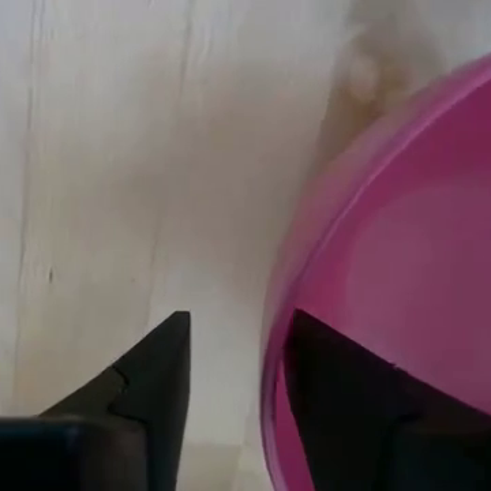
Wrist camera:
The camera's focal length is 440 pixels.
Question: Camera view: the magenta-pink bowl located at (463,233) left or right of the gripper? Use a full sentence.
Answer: For alignment with the magenta-pink bowl located at (463,233), the direction of travel is right.

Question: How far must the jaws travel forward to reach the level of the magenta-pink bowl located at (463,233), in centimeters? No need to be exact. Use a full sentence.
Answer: Depth-wise, along the approach, the magenta-pink bowl located at (463,233) lies in front of the fingers by 4 cm.

